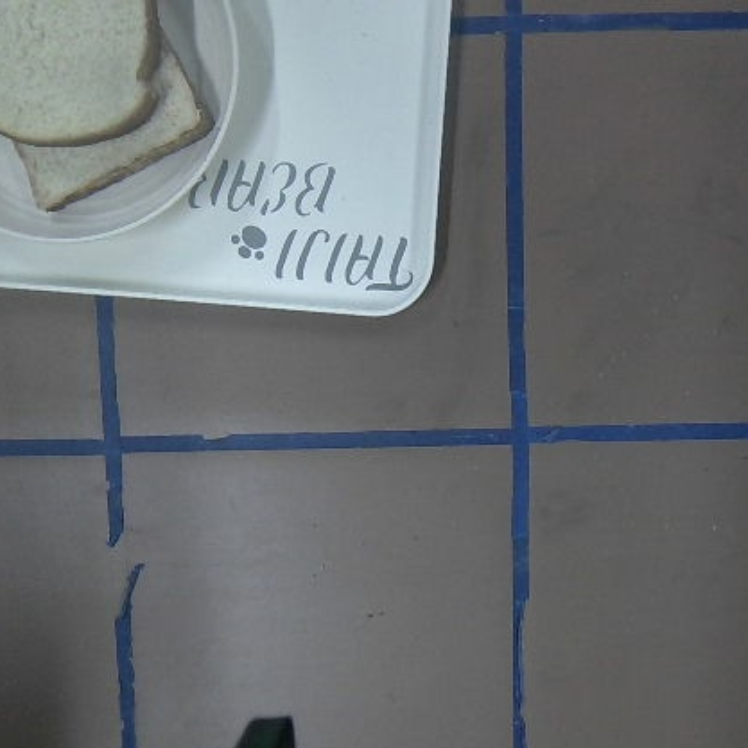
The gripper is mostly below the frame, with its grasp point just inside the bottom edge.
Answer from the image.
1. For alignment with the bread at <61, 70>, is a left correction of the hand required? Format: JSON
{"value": true}
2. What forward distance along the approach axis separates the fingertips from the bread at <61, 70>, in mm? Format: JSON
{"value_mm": 302}
